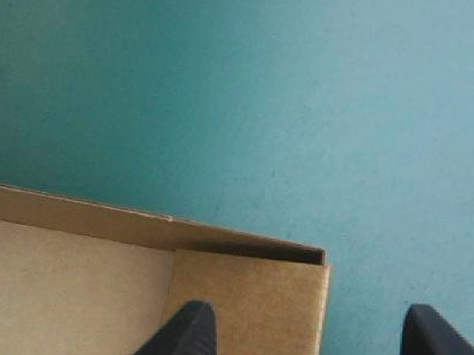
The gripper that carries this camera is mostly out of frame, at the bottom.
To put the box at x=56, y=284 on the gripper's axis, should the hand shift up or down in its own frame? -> Shift down.
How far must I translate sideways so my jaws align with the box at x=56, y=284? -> Roughly 14.4cm left for the box.
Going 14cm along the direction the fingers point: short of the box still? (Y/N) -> Y
